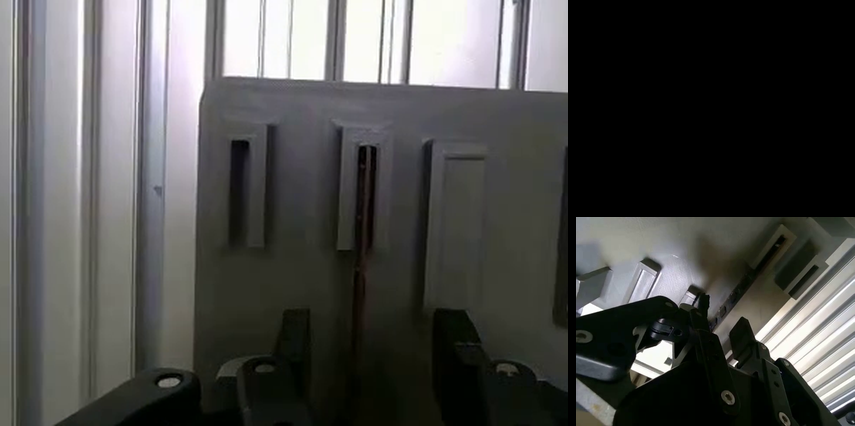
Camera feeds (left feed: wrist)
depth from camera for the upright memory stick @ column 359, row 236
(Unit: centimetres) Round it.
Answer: Somewhere near 17 centimetres.
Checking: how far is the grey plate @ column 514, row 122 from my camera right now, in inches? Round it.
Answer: 7 inches from the camera.
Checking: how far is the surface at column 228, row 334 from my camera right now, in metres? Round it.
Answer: Depth: 0.19 metres.
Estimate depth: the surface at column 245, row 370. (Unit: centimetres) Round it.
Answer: It's roughly 11 centimetres from the lens.
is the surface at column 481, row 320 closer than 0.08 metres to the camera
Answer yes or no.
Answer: No.
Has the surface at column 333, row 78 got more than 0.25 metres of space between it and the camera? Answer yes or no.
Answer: No.
